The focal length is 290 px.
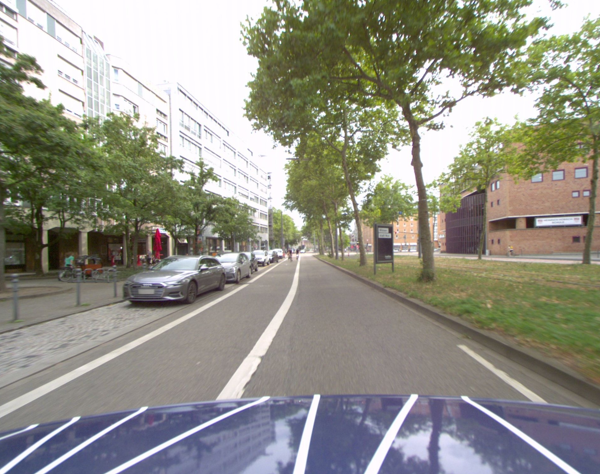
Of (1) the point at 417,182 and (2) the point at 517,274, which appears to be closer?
(1) the point at 417,182

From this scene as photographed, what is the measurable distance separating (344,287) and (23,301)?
11.0m

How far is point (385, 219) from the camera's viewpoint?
177ft

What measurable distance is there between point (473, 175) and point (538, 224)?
25968mm

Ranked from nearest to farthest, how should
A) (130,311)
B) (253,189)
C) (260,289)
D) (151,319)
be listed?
(151,319) < (130,311) < (260,289) < (253,189)

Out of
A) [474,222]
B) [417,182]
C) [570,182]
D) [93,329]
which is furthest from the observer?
[474,222]

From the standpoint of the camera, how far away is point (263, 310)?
807 centimetres

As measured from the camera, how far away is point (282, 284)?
1419 cm

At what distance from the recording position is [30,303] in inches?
391

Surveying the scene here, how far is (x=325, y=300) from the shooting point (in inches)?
357

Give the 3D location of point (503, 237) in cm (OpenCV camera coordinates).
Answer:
(3344, 10, 4519)

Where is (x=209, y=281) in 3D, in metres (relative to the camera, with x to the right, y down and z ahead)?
(-3.19, 1.61, 10.38)

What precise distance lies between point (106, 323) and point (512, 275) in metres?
16.7

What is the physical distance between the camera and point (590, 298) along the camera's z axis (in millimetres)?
7022

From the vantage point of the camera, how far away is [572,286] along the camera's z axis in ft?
31.4

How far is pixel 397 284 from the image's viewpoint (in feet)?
34.2

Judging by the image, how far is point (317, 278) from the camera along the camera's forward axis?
16.5m

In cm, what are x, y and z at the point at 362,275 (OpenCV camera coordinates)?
(332, 203, 1488)

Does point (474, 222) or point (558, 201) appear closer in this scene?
point (558, 201)

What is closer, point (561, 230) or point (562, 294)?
point (562, 294)

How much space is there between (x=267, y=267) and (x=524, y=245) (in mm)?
40847

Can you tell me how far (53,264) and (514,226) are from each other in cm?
6295

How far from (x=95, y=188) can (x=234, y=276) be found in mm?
10988
